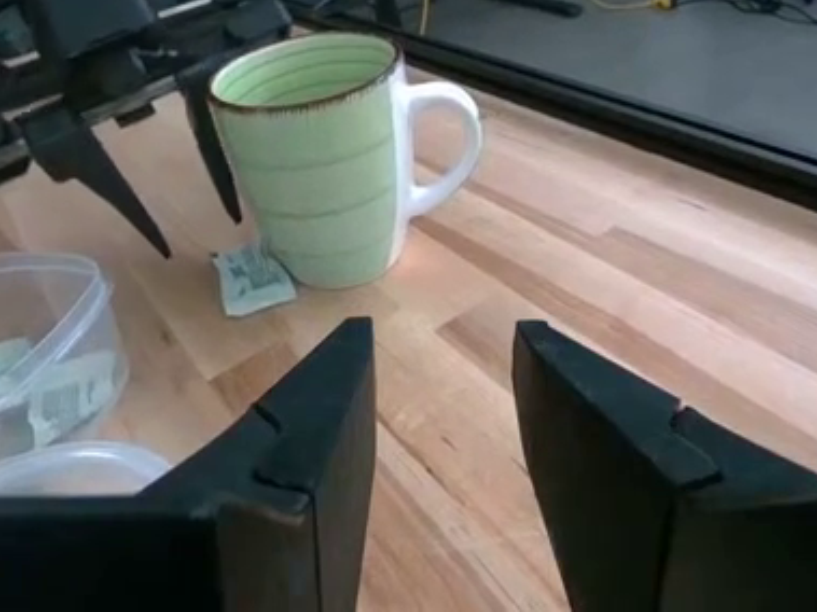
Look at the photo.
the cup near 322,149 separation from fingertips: 7.4 inches.
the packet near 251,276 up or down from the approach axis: Down.
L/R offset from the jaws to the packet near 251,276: Left by 3.1 inches.
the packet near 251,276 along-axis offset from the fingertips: 8.9 inches.
